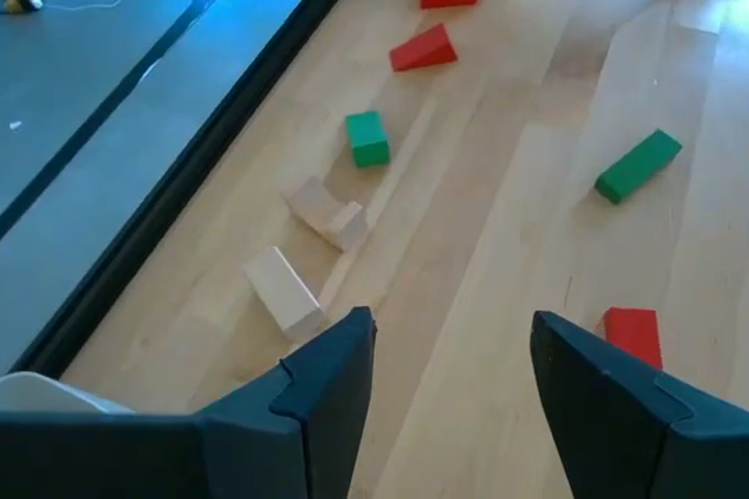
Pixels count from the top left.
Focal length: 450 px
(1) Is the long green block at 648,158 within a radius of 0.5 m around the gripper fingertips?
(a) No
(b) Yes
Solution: b
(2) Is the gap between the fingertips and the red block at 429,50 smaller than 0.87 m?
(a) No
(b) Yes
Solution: b
